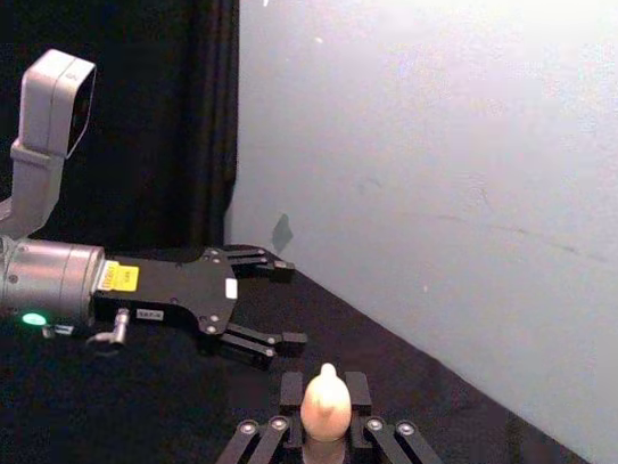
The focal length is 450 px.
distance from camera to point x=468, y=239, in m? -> Measured from the camera, point x=468, y=239 is 0.492m away.
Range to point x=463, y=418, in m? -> The estimated depth of point x=463, y=418 from the camera is 0.422m.
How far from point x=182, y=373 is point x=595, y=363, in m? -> Between point x=595, y=363 and point x=182, y=373, the distance is 0.381m.
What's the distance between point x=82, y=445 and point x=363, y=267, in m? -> The distance from point x=82, y=445 to point x=363, y=267 is 0.408m.
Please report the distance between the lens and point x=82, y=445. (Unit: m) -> Looking through the camera, point x=82, y=445 is about 0.333m away.
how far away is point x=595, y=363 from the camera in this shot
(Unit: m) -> The z-distance from the camera to point x=595, y=363 is 0.390m.
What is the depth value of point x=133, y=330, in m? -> Looking through the camera, point x=133, y=330 is about 0.506m away.
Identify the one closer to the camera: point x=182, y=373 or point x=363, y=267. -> Comparing how far point x=182, y=373 and point x=363, y=267 are from the camera, the nearer is point x=182, y=373.
